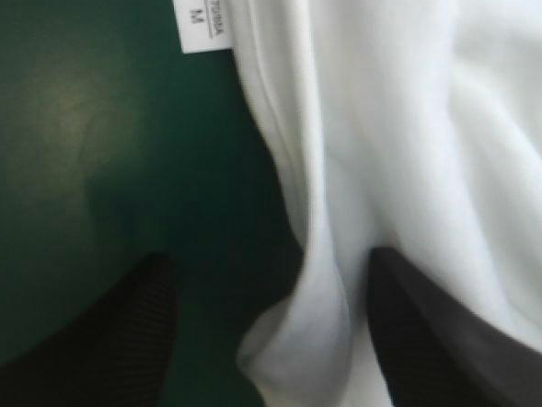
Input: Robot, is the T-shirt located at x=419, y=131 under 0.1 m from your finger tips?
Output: yep
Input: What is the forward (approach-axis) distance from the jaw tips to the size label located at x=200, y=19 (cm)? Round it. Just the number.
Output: 1
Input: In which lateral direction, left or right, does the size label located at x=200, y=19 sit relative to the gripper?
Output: left
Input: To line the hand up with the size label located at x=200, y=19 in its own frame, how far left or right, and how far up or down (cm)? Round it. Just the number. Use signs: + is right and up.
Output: -2, 7
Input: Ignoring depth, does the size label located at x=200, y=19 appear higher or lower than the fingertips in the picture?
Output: higher
